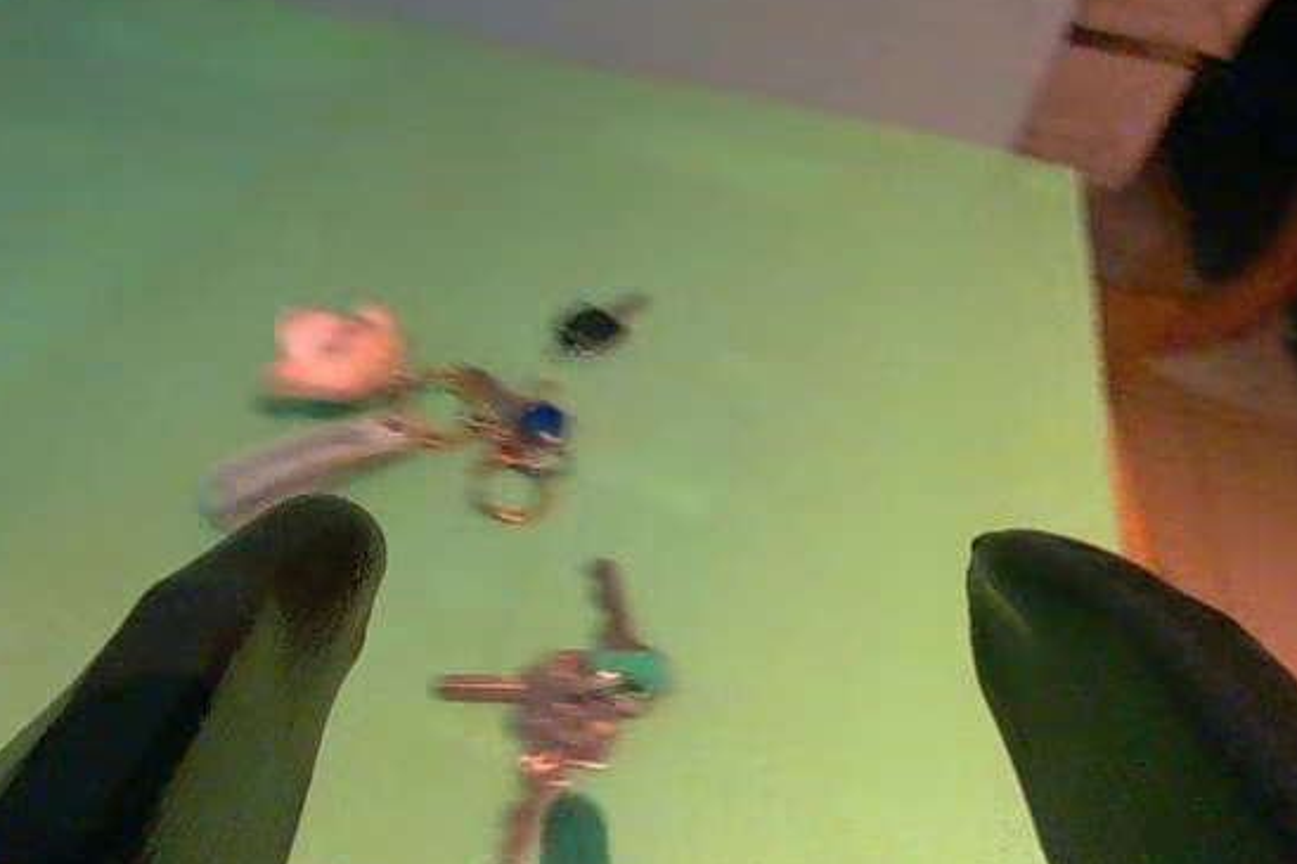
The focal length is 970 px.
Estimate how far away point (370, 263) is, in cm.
33.9
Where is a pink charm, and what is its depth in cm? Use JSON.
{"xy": [332, 356], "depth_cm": 28.2}
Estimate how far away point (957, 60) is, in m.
0.418
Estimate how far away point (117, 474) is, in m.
0.272
